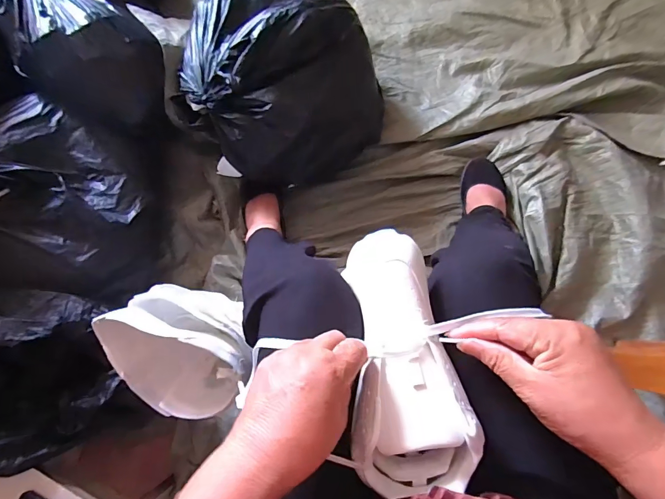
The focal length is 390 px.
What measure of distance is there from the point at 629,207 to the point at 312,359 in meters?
0.838

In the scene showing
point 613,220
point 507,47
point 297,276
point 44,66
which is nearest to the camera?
point 297,276

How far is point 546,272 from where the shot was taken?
30.92 inches

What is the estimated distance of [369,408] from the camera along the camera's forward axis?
1.044ft

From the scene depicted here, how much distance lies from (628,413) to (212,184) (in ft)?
2.614

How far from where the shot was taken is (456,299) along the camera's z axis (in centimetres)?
37.1

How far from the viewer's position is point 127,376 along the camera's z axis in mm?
541

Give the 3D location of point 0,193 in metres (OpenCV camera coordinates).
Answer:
(-0.658, -0.108, 0.733)

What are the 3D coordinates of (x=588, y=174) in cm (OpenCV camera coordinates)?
(53.7, -15.4, 85.8)

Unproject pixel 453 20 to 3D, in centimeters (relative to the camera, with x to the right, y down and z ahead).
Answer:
(27.6, -52.7, 94.6)

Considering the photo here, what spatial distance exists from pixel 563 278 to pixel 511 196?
0.645 feet

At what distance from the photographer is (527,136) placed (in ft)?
2.822

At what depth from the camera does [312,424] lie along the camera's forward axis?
0.862 feet

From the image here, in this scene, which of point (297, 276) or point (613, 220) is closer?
point (297, 276)

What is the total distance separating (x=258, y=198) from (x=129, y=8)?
0.456 metres

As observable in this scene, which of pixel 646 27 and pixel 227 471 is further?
pixel 646 27

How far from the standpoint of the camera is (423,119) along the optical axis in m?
0.868

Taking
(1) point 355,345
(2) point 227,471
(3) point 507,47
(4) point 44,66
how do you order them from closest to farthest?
(2) point 227,471 → (1) point 355,345 → (4) point 44,66 → (3) point 507,47

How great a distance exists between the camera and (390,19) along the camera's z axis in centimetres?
95.9

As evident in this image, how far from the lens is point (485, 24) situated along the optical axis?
3.074 ft

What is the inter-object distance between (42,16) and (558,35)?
3.476ft

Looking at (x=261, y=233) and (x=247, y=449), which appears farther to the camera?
(x=261, y=233)

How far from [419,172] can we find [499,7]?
47.8cm
